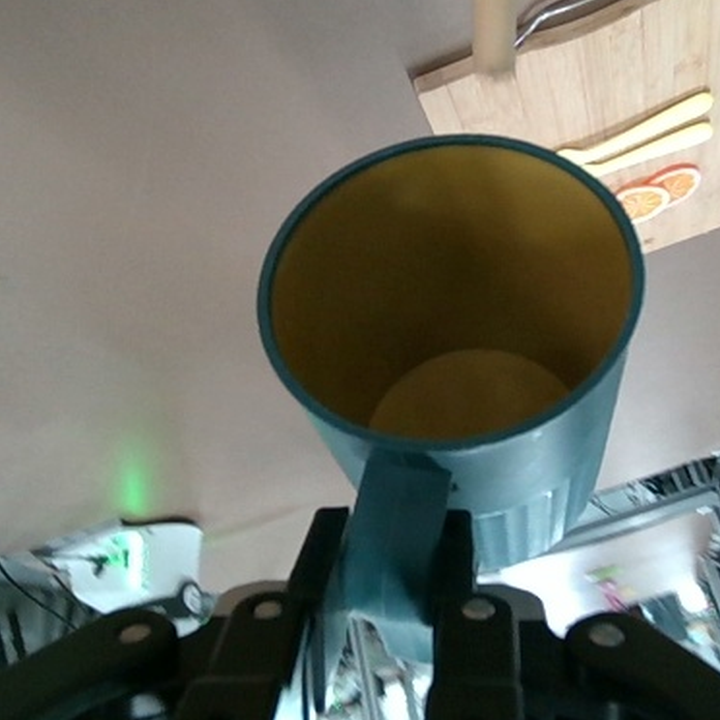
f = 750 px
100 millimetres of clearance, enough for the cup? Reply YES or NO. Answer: YES.
